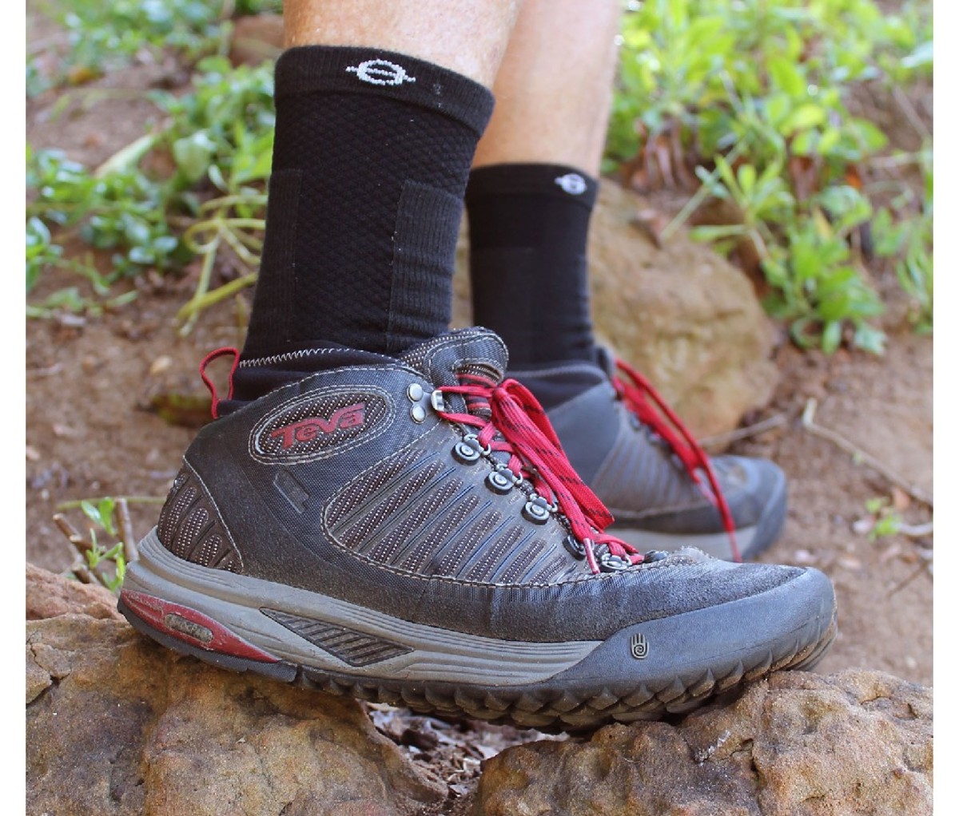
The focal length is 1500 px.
Question: What's the span of the black hiking boot at [445, 560] along its longest direction?
Answer: I'd guess 28.2 centimetres.

Question: I'd like the distance from the camera to the ribbed sock cuff at [383, 80].
Answer: Roughly 61.9 centimetres.

Question: Estimate the actual length of the ribbed sock cuff at [383, 80].
Answer: About 9.0 centimetres.

Question: Width of the black sock at [360, 207] please.
Answer: Somewhere near 8.1 centimetres.

Question: i need the depth for the black sock at [360, 207]
Answer: Somewhere near 63.3 centimetres.

Question: Check whether the gray upper of boot at [412, 512] measures more than 9 centimetres from side to side. (yes/no)
Answer: Yes.

Question: Sanity check: how long is the gray upper of boot at [412, 512] really?
Answer: 26.2 centimetres.

